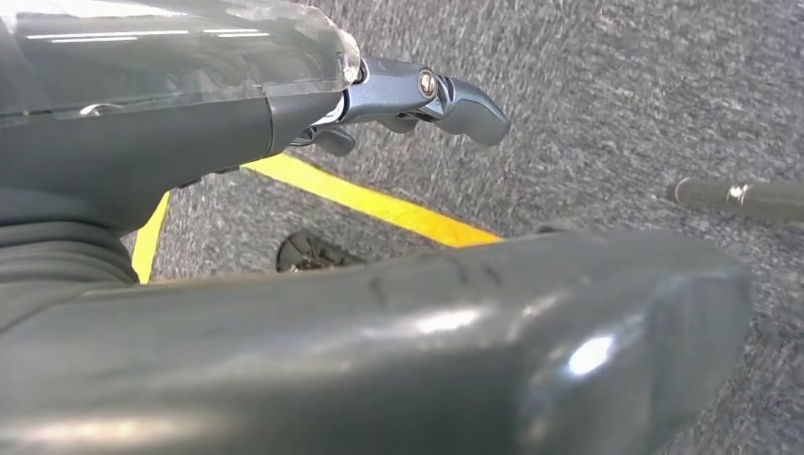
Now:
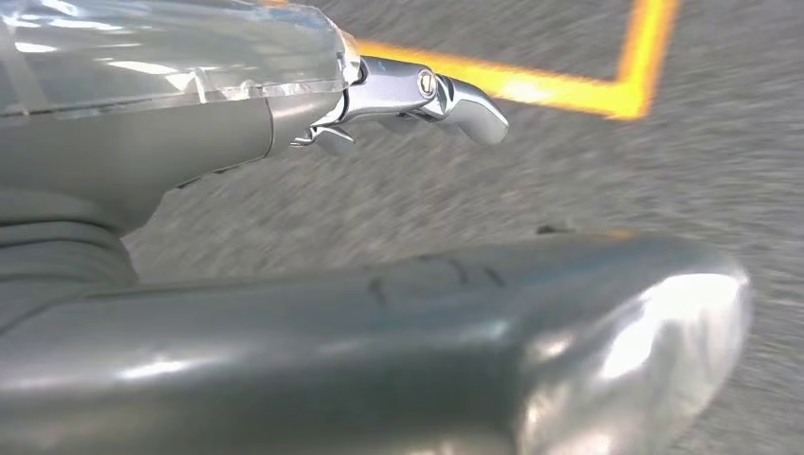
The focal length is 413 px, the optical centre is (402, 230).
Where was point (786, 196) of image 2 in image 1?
out of view
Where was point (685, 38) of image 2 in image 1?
out of view
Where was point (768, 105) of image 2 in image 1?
out of view
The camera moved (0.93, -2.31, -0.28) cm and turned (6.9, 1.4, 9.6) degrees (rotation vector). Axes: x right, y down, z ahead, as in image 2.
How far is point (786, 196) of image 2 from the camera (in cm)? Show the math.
Same point in image 1: out of view, so can't triangulate
Estimated depth ≈ 27.4 cm
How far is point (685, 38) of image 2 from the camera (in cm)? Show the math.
Same point in image 1: out of view, so can't triangulate
Estimated depth ≈ 26.7 cm
